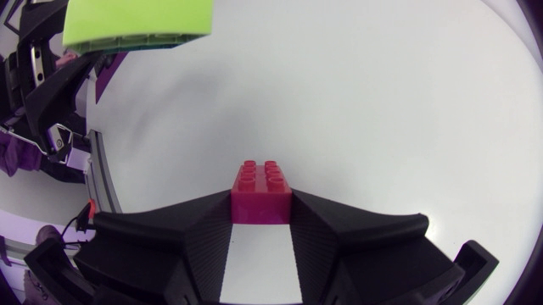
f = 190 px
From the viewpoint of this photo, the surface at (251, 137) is two hundred eleven millimetres away.
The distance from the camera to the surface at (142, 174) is two hundred sixty-eight millimetres.
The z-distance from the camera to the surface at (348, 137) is one hundred seventy-three millimetres.
